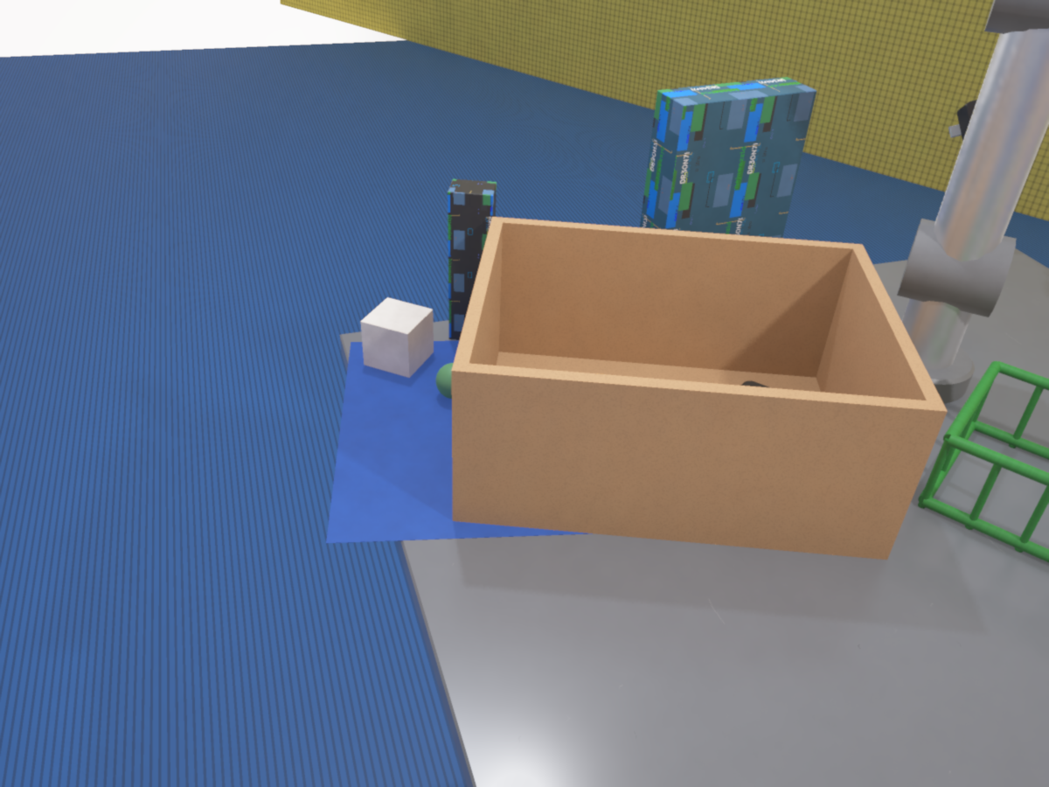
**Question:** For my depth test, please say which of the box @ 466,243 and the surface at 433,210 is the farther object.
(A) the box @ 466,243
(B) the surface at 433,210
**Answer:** (B) the surface at 433,210

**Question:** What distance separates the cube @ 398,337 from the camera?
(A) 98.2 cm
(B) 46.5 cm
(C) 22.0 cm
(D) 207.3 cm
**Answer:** (A) 98.2 cm

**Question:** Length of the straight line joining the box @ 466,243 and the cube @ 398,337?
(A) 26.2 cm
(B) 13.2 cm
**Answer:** (B) 13.2 cm

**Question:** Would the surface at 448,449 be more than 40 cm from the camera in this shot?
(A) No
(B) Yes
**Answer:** (B) Yes

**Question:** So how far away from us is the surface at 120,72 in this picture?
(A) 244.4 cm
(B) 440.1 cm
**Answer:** (B) 440.1 cm

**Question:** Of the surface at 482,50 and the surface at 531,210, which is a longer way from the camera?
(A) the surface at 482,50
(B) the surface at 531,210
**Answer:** (A) the surface at 482,50

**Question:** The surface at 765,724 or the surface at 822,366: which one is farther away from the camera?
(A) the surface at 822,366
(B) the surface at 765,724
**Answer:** (A) the surface at 822,366

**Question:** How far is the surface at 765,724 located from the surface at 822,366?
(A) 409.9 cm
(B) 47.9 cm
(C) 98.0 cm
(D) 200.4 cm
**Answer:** (B) 47.9 cm

